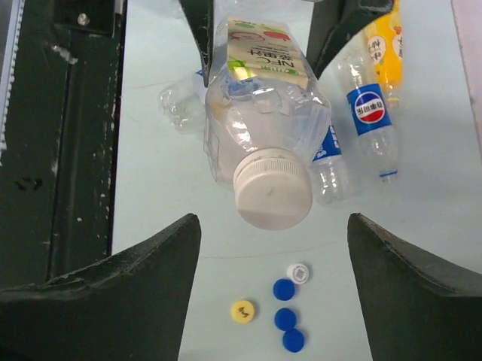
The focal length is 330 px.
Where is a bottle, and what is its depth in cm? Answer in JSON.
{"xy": [267, 107], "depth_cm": 17.7}
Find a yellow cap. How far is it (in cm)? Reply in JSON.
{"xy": [243, 311], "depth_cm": 43.3}
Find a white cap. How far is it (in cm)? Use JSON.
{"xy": [272, 180], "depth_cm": 14.9}
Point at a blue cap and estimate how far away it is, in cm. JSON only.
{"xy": [283, 286], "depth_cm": 46.5}
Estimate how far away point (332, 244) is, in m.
0.514
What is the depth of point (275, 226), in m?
0.166
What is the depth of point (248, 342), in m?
0.437
